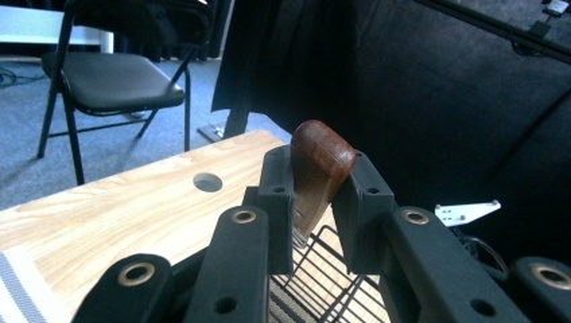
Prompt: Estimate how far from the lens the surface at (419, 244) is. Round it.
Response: approximately 6 centimetres

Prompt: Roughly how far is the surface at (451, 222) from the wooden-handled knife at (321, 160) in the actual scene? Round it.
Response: approximately 41 centimetres

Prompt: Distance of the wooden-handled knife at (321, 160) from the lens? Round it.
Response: approximately 9 centimetres

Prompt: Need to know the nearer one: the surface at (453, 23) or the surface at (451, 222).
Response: the surface at (451, 222)

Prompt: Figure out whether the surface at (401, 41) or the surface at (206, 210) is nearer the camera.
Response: the surface at (206, 210)

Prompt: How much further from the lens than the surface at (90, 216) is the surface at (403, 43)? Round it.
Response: approximately 81 centimetres

